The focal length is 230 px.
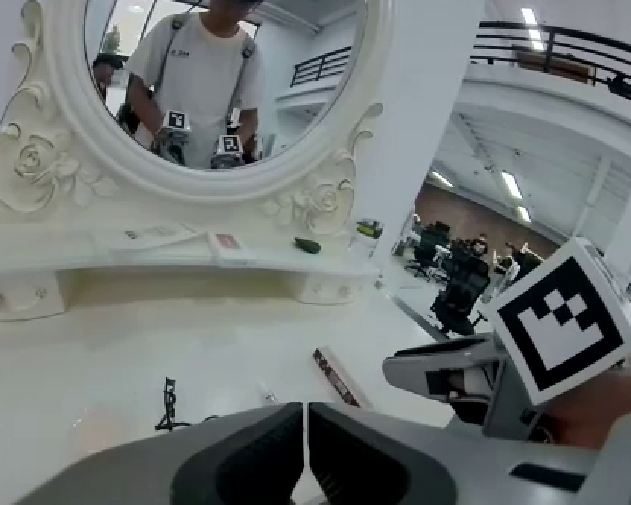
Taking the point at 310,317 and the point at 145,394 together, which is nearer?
the point at 145,394

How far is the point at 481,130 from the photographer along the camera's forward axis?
3079 millimetres

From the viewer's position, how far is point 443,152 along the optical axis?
4.223 meters

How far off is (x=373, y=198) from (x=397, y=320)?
0.311 metres

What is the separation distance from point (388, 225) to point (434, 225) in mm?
5142

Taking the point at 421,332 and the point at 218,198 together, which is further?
the point at 421,332

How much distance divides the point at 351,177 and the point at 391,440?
1.642ft

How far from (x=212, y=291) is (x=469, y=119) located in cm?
423.5

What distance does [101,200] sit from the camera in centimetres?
27.0

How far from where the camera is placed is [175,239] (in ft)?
0.948

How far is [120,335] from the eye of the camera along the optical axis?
0.222m

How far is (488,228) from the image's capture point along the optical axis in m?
4.535

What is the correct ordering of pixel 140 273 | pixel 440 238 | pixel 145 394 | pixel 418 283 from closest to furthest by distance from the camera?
1. pixel 145 394
2. pixel 140 273
3. pixel 418 283
4. pixel 440 238

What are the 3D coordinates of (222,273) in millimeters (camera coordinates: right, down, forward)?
(-185, 38, 436)

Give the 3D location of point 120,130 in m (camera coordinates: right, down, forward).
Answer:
(-0.267, -0.185, 0.251)

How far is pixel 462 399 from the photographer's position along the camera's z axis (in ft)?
0.419

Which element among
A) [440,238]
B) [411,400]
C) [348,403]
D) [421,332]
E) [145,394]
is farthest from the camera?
[440,238]

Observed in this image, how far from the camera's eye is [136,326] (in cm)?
24.6

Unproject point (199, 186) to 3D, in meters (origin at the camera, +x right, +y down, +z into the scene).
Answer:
(-0.180, -0.110, 0.340)

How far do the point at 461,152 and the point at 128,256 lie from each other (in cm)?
515.5

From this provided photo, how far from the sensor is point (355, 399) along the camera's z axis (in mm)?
252

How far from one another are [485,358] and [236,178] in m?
0.395

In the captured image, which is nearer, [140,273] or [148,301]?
[148,301]
